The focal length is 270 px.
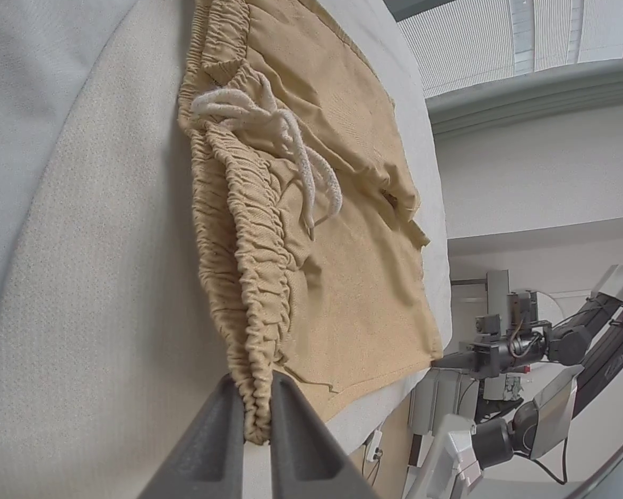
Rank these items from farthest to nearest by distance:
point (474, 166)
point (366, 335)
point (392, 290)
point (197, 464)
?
point (474, 166) → point (392, 290) → point (366, 335) → point (197, 464)

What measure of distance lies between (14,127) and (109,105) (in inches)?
1.86

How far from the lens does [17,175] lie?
0.190 ft

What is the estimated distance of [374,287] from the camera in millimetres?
319

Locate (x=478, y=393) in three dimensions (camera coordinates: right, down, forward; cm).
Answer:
(131.7, 108.6, 187.3)

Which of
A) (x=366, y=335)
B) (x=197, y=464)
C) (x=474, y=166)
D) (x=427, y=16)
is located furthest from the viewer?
(x=474, y=166)

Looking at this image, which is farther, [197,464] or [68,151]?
[68,151]

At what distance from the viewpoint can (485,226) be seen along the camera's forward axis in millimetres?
1802

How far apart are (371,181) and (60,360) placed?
11.10 inches

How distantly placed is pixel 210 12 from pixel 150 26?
0.04 m

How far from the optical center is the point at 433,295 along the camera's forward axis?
709 millimetres

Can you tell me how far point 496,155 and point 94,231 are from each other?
2.27 m

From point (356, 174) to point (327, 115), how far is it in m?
0.07

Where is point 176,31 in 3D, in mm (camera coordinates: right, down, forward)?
(-77, -136, 125)

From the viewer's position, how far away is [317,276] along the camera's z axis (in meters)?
0.22

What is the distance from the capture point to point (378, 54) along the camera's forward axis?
1.702ft

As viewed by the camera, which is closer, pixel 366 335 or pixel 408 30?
pixel 366 335

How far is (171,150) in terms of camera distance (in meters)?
0.12

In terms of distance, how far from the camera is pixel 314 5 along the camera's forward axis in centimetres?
24.1

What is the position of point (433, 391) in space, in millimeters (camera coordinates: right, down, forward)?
(1014, 1133, 2061)

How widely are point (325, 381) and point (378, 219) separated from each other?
7.83 inches

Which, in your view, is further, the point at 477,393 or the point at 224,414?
the point at 477,393

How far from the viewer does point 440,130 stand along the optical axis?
1.84 metres
